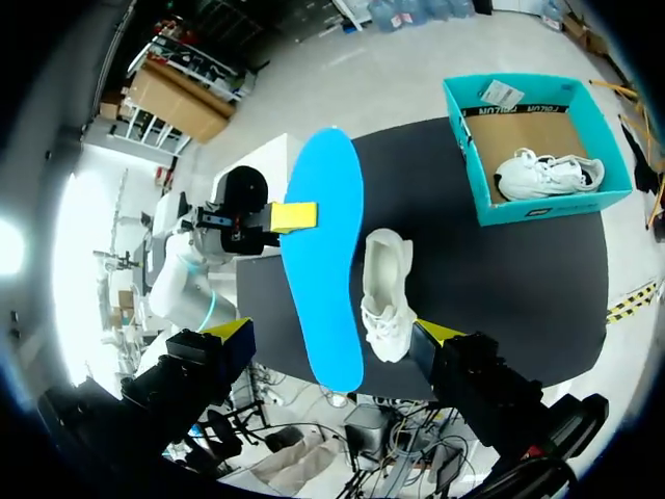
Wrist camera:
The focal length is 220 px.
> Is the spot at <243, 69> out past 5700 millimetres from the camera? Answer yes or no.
no
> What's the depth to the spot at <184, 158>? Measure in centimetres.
360.5 centimetres
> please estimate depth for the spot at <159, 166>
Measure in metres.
3.522 metres
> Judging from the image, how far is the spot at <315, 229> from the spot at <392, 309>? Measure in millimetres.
258 millimetres
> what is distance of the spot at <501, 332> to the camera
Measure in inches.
13.6 inches
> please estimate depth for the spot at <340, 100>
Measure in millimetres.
1624 millimetres
